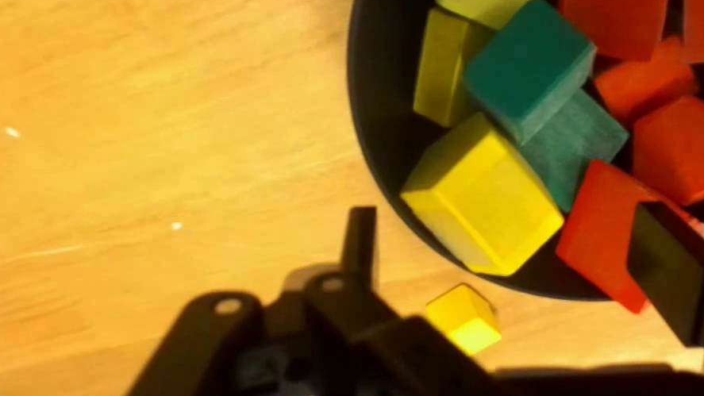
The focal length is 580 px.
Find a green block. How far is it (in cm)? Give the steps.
Position in the image: (528, 65)
Opposite edges: (486, 114), (572, 25)
Size in the image = √((572 − 486)² + (114 − 25)²) = 124 px
Physical size ≈ 3.8 cm
Distance from the camera = focal length × physical size / size in the image = 580 × 3.8 / 124 = 17.8 cm
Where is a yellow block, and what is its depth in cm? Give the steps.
Position in the image: (493, 203)
Opposite edges: (431, 146), (533, 254)
Size in the image = √((533 − 431)² + (254 − 146)²) = 149 px
Physical size ≈ 5.2 cm
Distance from the camera = focal length × physical size / size in the image = 580 × 5.2 / 149 = 20.2 cm
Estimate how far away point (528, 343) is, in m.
0.31
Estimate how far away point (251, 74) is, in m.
0.23
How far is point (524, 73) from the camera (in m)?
0.18
